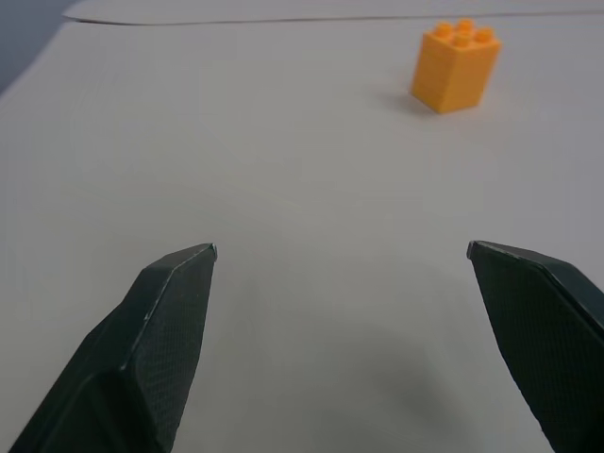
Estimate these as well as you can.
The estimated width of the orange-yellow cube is 4.0 centimetres.
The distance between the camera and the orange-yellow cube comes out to 18.9 centimetres.
